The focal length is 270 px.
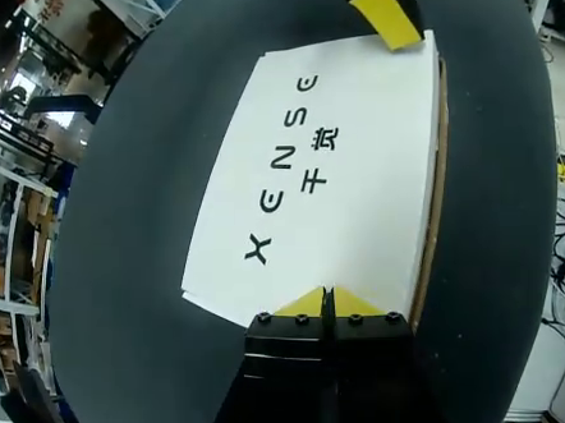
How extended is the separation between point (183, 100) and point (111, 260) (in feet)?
0.746

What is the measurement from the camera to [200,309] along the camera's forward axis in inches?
8.68

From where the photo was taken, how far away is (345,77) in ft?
0.485

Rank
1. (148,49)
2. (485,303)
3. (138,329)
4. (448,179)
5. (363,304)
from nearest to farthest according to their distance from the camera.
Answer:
(363,304) < (485,303) < (448,179) < (138,329) < (148,49)

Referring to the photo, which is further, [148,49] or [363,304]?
[148,49]

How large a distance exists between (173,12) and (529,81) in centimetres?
69.5

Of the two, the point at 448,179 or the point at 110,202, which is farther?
the point at 110,202

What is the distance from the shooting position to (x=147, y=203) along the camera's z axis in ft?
0.946

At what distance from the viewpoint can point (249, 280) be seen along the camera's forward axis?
144mm

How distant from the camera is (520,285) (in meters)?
0.119

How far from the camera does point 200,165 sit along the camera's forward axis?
0.861 ft

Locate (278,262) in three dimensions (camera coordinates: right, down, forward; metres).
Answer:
(-0.003, 0.026, 0.137)

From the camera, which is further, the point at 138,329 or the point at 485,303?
the point at 138,329

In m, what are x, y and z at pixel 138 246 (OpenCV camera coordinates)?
(-0.168, 0.041, 0.279)

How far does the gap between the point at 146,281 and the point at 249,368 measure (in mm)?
234

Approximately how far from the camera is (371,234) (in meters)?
0.118

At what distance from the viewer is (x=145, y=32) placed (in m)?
2.279

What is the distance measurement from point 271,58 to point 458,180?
16.8 cm

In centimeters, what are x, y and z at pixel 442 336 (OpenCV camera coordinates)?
(9.8, 8.3, 13.6)

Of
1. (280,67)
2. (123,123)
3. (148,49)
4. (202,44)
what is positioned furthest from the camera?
(148,49)

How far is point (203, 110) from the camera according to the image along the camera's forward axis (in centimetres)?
28.6

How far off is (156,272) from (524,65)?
16.28 inches

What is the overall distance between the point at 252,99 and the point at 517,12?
0.314 m
